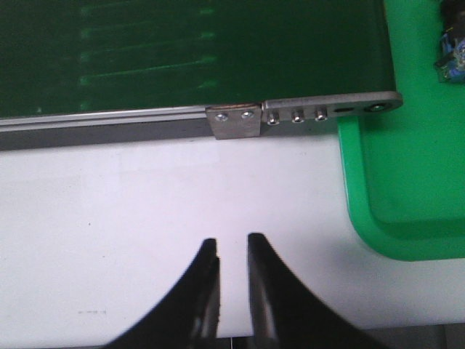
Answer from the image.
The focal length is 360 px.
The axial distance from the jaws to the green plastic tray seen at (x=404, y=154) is 15.6 cm.
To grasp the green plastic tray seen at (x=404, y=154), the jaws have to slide right.
